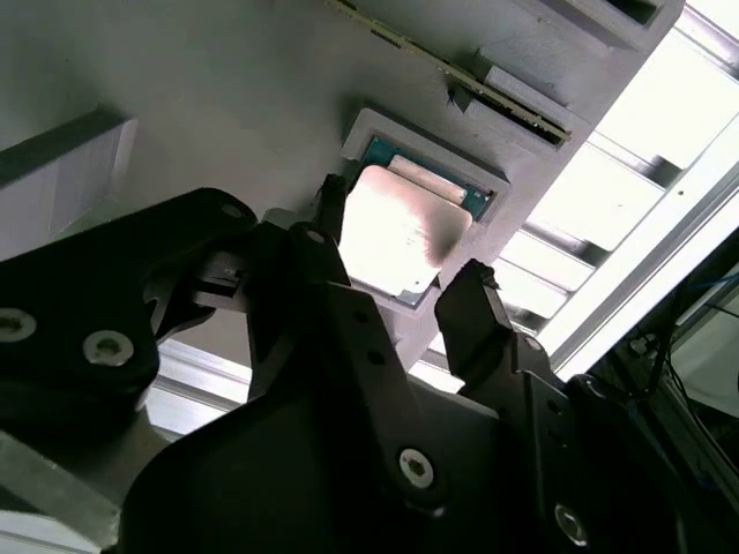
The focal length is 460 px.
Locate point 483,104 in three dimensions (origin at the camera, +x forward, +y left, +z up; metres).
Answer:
(0.129, -0.033, 0.048)

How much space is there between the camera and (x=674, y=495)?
82mm

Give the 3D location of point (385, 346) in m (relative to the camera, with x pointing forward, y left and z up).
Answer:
(0.083, -0.003, -0.013)

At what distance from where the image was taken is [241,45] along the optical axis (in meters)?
0.144

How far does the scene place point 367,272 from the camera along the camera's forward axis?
172 mm

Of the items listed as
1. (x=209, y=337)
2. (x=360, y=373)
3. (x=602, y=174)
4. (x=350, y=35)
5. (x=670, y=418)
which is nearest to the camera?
(x=360, y=373)

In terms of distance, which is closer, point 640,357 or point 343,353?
point 343,353

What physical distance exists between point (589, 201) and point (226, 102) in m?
0.139

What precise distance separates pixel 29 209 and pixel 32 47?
65 mm

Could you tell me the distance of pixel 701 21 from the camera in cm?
14.4

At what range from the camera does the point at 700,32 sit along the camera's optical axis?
14.5 cm

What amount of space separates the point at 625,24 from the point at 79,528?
0.155m

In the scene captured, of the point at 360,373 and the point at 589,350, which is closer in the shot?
the point at 360,373

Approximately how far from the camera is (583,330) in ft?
0.694

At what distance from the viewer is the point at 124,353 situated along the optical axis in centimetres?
6.5

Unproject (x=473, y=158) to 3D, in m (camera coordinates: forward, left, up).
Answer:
(0.158, -0.037, 0.040)

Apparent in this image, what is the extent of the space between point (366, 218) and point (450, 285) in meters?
0.037

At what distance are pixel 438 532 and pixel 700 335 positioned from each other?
4.278 feet

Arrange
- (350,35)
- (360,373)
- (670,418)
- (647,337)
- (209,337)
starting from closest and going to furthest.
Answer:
1. (360,373)
2. (350,35)
3. (209,337)
4. (670,418)
5. (647,337)

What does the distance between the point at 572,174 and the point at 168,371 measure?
20.7cm

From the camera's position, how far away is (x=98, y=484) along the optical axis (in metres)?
0.058

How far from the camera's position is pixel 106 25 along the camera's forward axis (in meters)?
0.142
